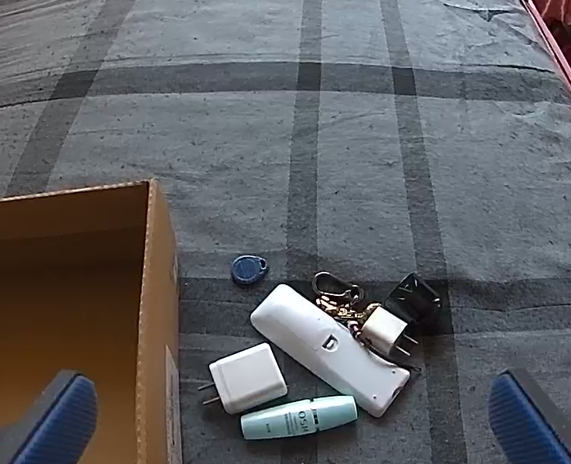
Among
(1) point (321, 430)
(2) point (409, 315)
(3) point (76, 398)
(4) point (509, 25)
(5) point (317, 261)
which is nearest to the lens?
(3) point (76, 398)

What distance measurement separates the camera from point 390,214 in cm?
45.2

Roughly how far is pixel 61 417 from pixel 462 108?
0.55 meters

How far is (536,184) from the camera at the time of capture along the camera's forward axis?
46.4 cm

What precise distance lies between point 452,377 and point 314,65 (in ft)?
1.33

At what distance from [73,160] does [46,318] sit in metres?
0.19

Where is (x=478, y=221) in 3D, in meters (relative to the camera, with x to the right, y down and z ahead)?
(0.190, -0.010, 0.445)

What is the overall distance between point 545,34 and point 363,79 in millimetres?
397

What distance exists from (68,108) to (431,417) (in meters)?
0.53

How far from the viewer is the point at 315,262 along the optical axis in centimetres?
42.7

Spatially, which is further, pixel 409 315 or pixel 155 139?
pixel 155 139

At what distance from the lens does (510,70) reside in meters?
0.56

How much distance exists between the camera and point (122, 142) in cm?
51.2

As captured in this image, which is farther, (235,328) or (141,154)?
(141,154)

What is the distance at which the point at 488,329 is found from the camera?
0.38 m

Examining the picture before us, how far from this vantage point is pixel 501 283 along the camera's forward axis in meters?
0.41

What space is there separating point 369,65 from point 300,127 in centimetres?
14.5

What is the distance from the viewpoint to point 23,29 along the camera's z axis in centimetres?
66.2

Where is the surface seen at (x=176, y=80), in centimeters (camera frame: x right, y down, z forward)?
(-13.7, -18.9, 56.8)

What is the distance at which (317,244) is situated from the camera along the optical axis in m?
0.44

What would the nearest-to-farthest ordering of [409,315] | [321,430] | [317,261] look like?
[321,430], [409,315], [317,261]

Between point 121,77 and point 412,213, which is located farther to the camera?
point 121,77

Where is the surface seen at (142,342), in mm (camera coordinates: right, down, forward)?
(-85, 65, 268)
